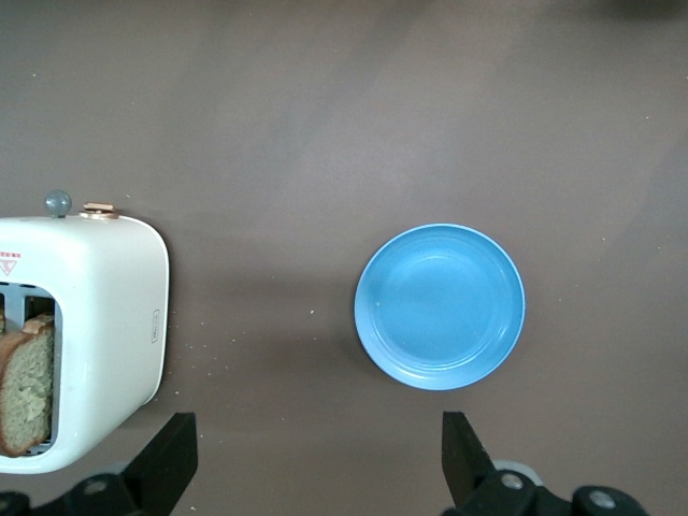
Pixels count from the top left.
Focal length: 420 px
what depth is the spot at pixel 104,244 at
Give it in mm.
~374 mm
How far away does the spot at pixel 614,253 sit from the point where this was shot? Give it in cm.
~50.5 cm
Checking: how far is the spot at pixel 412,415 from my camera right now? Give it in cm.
~52.7 cm
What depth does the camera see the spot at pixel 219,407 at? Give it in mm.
~523 mm
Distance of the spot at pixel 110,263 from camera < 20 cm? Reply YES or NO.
NO
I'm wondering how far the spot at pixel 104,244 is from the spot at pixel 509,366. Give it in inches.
~18.5 in
